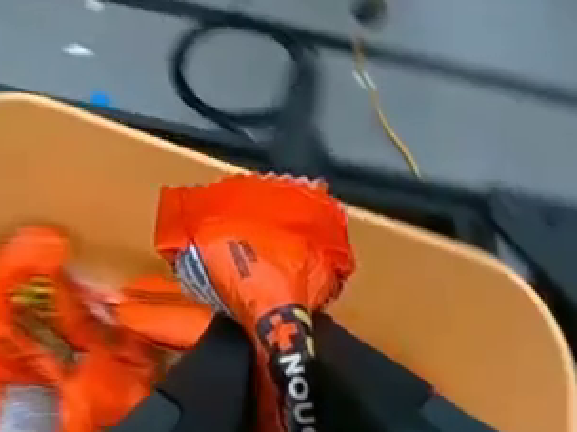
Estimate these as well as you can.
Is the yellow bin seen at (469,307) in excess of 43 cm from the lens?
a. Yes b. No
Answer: b
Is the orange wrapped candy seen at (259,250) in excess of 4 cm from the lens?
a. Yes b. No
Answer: a
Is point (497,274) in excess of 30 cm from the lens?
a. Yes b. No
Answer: b
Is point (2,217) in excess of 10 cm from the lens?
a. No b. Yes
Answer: b
